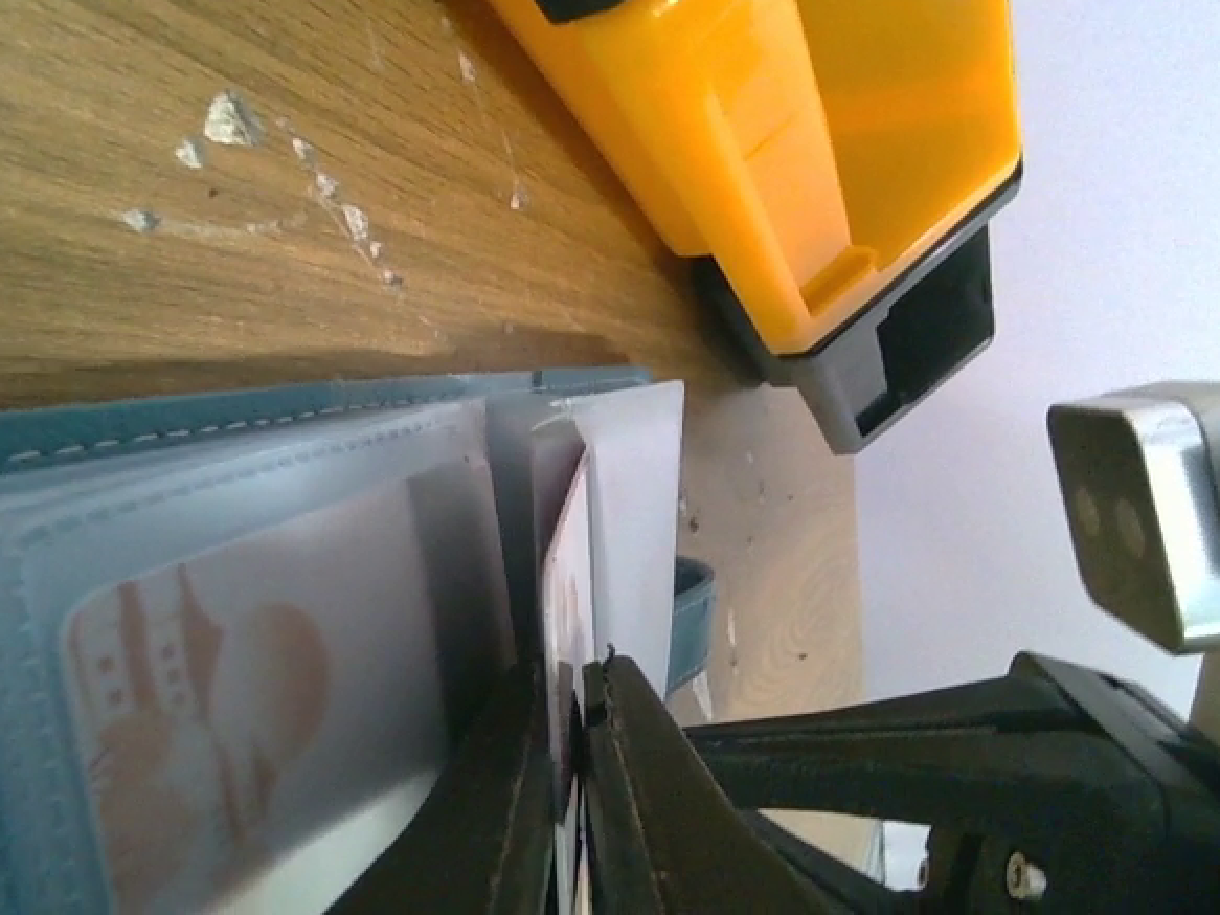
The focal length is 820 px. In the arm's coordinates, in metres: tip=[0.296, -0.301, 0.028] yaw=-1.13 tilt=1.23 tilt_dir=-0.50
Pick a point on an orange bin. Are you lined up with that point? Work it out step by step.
Orange bin: pixel (794, 93)
Going straight down, the gripper lands at: (572, 715)
Error right in the picture ≈ 0.027 m
Error up in the picture ≈ 0.086 m
Picture right, in the arm's axes = (cos(yaw), sin(yaw)) = (cos(-1.13), sin(-1.13)) = (0.427, -0.904)
Picture up, in the arm's axes = (-sin(yaw), cos(yaw)) = (0.904, 0.427)
Move = error right · picture right + error up · picture up = 0.027 · (0.427, -0.904) + 0.086 · (0.904, 0.427) = (0.089, 0.012) m
Target = tip + move = (0.296, -0.301) + (0.089, 0.012) = (0.385, -0.289) m
Length of the move = √(0.089² + 0.012²) = 0.090 m
Lined up (within 0.02 m)? 0.090 ≥ 0.02, so no
